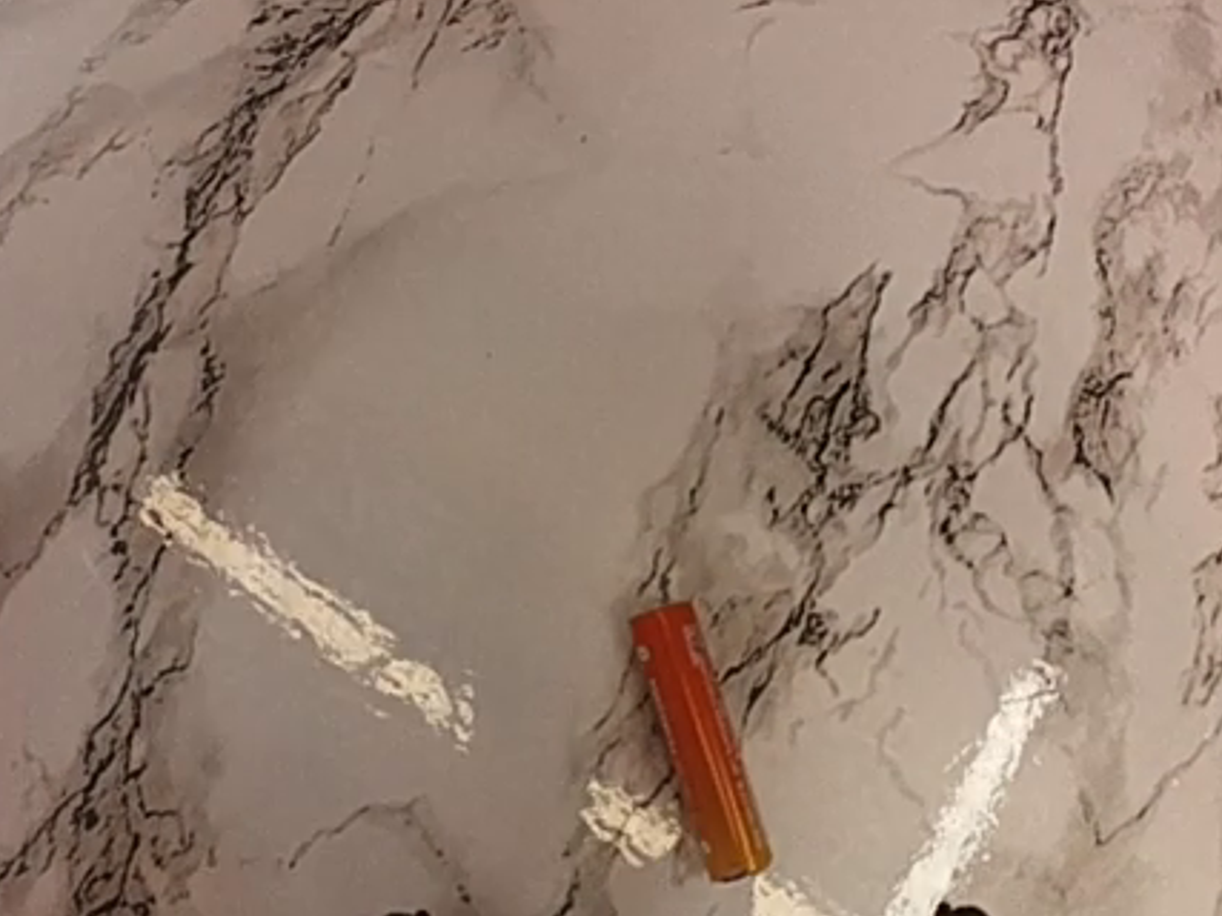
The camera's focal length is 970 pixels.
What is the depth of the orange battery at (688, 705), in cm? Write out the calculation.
Actual span ≈ 4.2 cm
Edges: (658, 611), (744, 875)
Span in pixels = √((744 - 658)² + (875 - 611)²) = 278 px
Distance from the camera = focal length × actual span / span in pixels = 970 × 4.2 / 278 = 14.7 cm
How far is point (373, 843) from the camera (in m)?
0.14
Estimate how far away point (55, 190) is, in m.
0.15
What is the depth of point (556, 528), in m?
0.15
